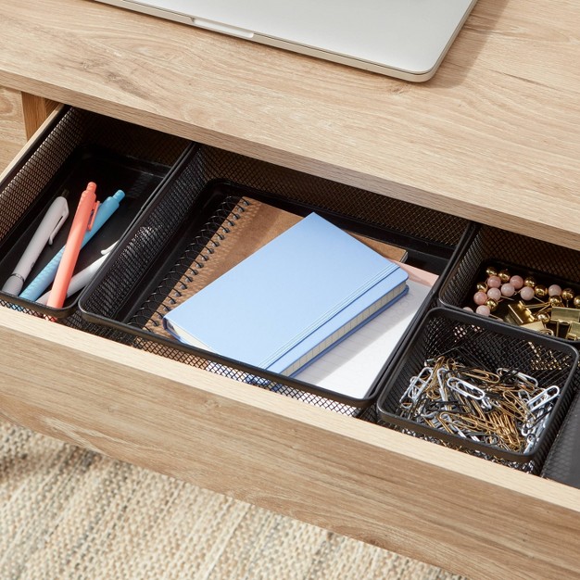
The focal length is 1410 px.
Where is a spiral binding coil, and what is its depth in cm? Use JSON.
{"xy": [189, 265], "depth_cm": 135.7}
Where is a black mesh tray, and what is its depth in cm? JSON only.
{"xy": [208, 212], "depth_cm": 141.0}
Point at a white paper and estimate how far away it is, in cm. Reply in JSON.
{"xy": [365, 348], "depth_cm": 127.9}
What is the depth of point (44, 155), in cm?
136.3
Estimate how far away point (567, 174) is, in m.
1.218
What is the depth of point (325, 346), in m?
1.272
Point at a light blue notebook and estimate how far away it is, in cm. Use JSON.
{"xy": [289, 298], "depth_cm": 128.5}
